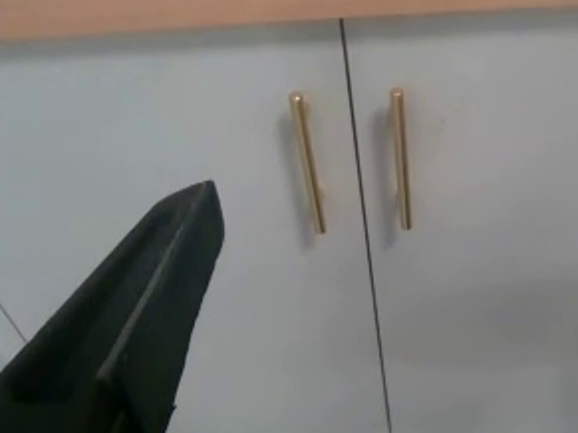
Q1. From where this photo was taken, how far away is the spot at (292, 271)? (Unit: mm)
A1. around 658 millimetres

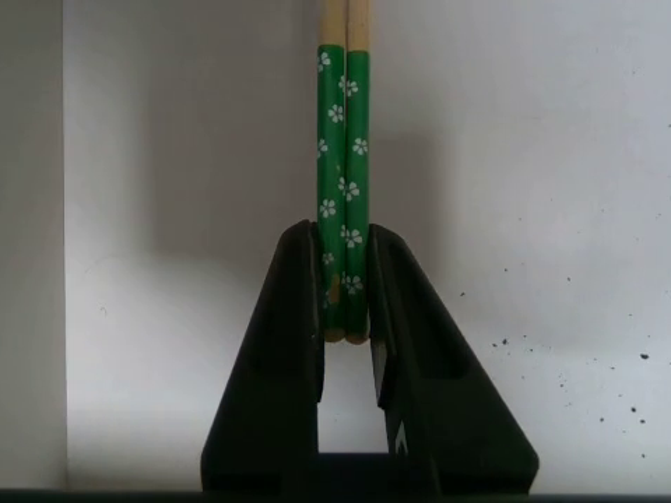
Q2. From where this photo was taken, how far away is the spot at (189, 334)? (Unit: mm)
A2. around 155 millimetres

